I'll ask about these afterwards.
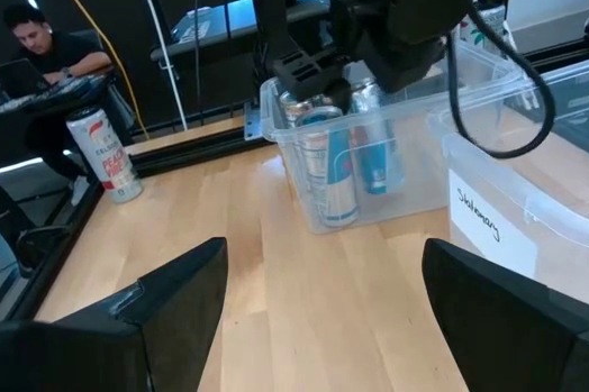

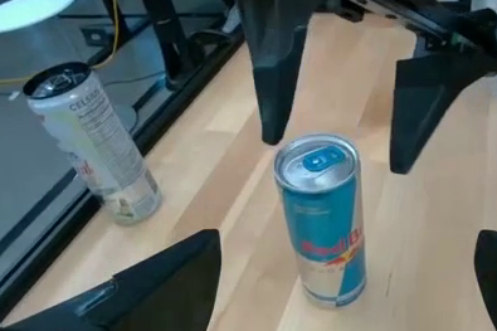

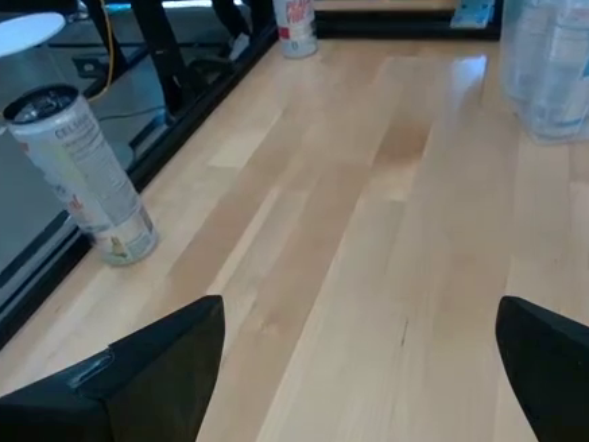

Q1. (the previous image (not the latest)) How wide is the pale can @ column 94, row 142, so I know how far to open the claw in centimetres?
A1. Just about 5.5 cm.

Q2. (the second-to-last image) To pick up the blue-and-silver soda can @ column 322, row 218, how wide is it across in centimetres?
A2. 4.9 cm or so.

